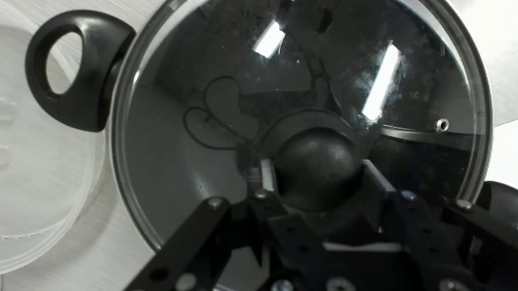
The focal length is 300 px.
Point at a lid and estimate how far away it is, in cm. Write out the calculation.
Pixel: (243, 66)
Opposite edges: (112, 132), (484, 74)
Apparent span = √((484 − 112)² + (132 − 74)²) = 376 px
Actual span ≈ 25.2 cm
Depth = focal length × actual span / apparent span = 300 × 25.2 / 376 = 20.1 cm
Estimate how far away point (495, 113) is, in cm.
30.1
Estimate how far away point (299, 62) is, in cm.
19.6
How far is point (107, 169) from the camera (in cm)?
31.9
